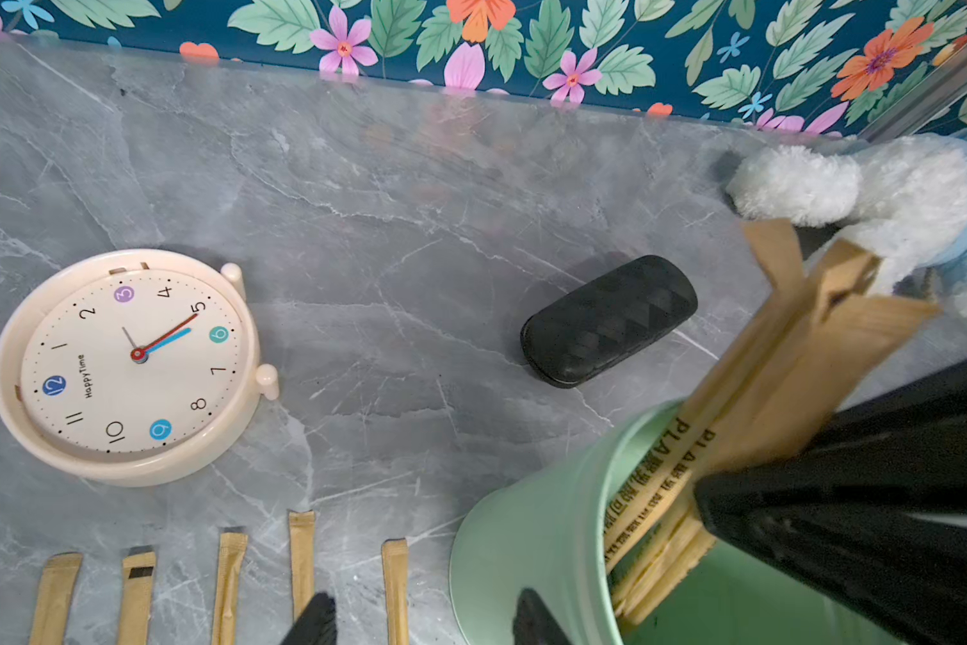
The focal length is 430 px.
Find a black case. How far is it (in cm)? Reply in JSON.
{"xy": [625, 308], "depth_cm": 31.5}
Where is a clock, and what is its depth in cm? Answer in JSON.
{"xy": [129, 377], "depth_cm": 23.2}
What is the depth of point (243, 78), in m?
0.38
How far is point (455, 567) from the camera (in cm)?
24.0
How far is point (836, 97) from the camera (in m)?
0.54
